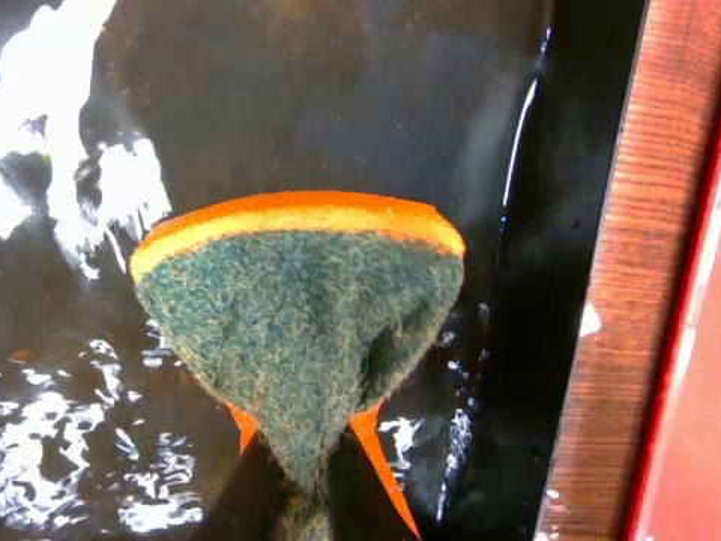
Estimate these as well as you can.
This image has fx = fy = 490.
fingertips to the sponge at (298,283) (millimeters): 33
